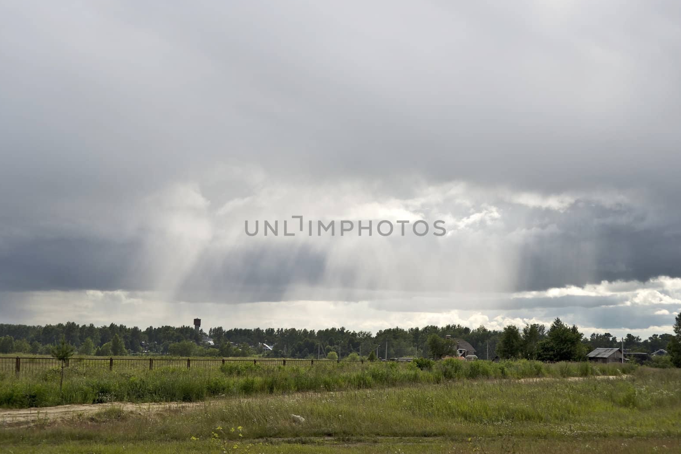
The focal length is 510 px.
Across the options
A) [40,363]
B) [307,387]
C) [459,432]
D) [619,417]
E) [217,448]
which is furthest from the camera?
[40,363]

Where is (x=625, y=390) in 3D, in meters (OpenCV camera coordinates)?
(14.22, 8.17, 25.51)

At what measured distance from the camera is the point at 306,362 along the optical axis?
53.4m

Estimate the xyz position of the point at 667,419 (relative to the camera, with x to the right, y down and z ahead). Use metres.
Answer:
(12.03, 7.10, 18.82)

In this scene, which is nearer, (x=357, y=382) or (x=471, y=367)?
(x=357, y=382)

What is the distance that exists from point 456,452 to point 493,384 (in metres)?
15.5

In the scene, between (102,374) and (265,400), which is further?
(102,374)

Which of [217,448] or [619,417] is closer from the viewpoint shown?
[217,448]

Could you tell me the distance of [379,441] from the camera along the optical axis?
15342 millimetres

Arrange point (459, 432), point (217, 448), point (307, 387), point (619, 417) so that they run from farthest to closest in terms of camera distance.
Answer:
point (307, 387) → point (619, 417) → point (459, 432) → point (217, 448)

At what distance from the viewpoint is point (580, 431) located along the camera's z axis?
53.7 ft

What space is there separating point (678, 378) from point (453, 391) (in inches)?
873

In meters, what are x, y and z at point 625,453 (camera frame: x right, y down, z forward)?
(7.11, 5.67, 12.77)

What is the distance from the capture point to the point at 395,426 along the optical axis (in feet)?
55.3

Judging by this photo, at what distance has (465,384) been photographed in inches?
1074

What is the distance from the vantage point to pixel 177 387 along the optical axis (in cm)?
2423

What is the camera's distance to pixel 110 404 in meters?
21.4

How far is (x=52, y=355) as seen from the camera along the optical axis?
30054 mm

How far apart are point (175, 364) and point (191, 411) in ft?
98.3

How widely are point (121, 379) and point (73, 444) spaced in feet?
40.7

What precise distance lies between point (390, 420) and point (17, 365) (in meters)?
26.3

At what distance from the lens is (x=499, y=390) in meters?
23.8

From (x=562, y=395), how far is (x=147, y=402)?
60.7 ft
